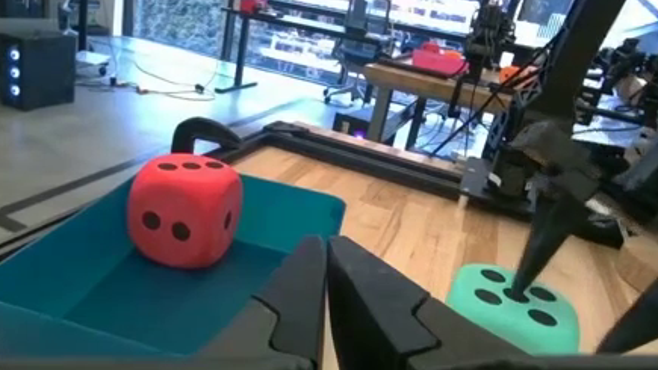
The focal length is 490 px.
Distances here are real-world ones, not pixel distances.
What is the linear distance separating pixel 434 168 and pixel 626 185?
1.578 feet

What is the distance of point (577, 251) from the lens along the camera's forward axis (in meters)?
0.63

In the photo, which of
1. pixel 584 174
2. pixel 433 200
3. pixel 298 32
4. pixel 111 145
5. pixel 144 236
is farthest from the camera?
pixel 298 32

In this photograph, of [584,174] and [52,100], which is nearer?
[584,174]

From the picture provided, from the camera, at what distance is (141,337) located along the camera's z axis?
1.089 ft

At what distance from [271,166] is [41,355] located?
1.555ft

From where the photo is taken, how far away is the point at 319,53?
4519 millimetres

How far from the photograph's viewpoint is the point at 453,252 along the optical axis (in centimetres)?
56.3

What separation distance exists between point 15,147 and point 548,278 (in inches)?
112.80

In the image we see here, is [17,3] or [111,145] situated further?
[17,3]

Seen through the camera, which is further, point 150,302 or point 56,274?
point 150,302

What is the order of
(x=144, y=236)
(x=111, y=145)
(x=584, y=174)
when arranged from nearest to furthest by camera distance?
(x=584, y=174) → (x=144, y=236) → (x=111, y=145)

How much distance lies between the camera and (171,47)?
15.915 feet

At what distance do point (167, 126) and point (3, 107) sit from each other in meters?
1.10

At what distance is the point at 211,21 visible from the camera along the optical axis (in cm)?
465.9

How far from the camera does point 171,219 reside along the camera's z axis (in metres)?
0.39

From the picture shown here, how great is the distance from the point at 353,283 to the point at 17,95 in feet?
12.29

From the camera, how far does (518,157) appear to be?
0.68 m

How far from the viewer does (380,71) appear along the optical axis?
1939 mm

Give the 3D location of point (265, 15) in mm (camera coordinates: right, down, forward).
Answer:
(-579, -1534, 4350)

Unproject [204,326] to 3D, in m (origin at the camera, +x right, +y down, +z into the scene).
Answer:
(-0.092, 0.105, 0.359)

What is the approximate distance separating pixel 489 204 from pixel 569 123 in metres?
0.14

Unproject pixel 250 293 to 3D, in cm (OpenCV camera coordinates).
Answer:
(-6.6, 9.1, 40.9)
